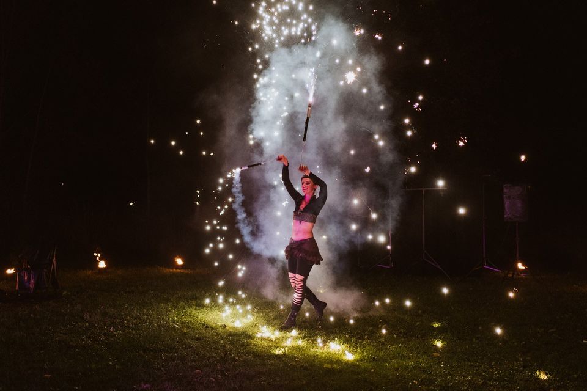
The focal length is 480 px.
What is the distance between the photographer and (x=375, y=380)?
5102mm

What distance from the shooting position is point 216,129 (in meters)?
13.0

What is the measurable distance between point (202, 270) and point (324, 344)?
803cm

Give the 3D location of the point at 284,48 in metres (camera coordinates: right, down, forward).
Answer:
(-0.20, -3.14, 10.35)

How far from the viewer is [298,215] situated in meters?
7.43

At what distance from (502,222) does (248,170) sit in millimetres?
9485

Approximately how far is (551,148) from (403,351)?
1091 centimetres

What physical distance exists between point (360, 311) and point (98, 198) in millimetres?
13580

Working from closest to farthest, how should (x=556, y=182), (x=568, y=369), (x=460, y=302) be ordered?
(x=568, y=369), (x=460, y=302), (x=556, y=182)

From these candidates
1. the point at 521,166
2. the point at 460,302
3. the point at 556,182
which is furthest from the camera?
the point at 556,182

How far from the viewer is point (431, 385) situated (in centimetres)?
504

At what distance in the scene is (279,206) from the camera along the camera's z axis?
10.9 meters

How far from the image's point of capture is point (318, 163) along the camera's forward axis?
452 inches

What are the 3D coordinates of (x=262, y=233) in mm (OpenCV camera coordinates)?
(-704, 871, 11055)

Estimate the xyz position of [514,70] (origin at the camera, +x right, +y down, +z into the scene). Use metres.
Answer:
(5.66, -3.20, 12.41)

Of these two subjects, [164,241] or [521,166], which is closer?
[521,166]

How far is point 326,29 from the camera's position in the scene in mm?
10672

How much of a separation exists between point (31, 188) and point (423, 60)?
14.2 meters

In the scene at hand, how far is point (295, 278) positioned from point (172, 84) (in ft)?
46.7

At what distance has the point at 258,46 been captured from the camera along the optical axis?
35.3ft

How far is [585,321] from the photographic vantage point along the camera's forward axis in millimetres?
7875

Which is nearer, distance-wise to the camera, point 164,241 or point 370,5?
point 370,5

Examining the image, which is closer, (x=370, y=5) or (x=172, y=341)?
(x=172, y=341)
